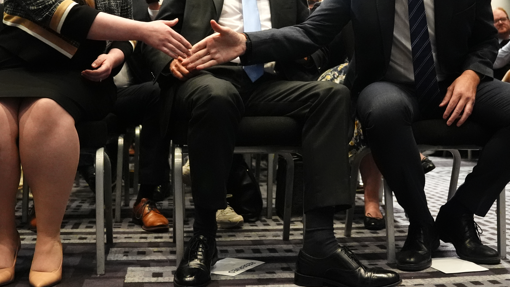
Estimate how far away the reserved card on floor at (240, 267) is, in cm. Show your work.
Edges: (211, 273), (264, 262)
True size ≈ 16.1 cm
Size in the image = √((264 − 211)² + (273 − 262)²) = 54 px
Focal length ≈ 600 px
Depth = focal length × true size ÷ size in the image = 600 × 16.1 ÷ 54 = 178.9 cm
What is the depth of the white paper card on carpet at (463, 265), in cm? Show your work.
Edges: (431, 267), (485, 267)
True size ≈ 16.5 cm
Size in the image = 485 − 431 = 54 px
Depth = focal length × true size ÷ size in the image = 600 × 16.5 ÷ 54 = 183.3 cm
